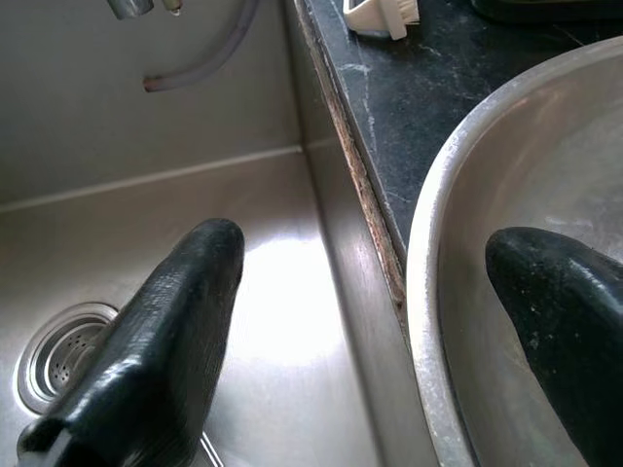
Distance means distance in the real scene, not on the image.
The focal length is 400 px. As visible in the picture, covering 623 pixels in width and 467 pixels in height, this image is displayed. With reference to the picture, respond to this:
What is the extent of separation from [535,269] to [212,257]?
0.067 metres

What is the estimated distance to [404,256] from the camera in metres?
0.116

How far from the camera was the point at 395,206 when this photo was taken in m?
0.128

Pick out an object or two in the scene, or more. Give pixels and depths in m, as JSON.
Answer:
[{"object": "large steel bowl", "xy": [461, 251], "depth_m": 0.106}]

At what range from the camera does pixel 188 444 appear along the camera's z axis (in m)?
0.067

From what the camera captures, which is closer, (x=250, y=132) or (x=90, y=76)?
(x=90, y=76)

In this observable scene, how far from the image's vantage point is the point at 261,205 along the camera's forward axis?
43.4 centimetres

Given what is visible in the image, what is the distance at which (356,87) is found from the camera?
16.8 centimetres

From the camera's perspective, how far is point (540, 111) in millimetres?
126

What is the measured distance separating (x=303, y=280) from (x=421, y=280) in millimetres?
294

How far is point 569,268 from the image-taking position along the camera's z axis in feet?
0.235

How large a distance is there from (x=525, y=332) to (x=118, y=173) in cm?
47.7

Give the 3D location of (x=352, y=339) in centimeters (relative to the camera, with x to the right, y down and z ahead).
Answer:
(3.4, 9.8, 33.9)

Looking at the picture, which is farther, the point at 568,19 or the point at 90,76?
the point at 90,76

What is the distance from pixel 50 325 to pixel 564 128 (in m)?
0.452

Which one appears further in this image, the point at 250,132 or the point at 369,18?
the point at 250,132

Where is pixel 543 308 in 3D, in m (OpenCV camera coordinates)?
(0.045, 0.016, 0.076)

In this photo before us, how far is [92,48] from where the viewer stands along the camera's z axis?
33.6 cm
